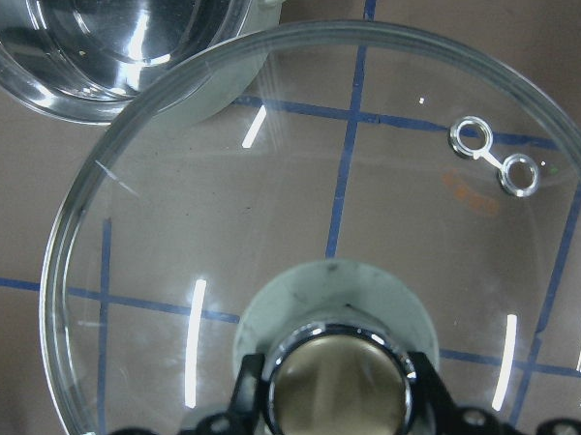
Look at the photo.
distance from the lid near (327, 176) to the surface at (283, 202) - 0.053 m
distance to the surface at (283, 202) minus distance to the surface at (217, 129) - 0.064 m
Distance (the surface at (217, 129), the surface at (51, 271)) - 0.238 m
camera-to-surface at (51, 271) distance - 0.187 m
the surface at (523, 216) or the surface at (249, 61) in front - the surface at (249, 61)
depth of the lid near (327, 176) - 0.459 m
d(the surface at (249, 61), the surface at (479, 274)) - 0.372 m
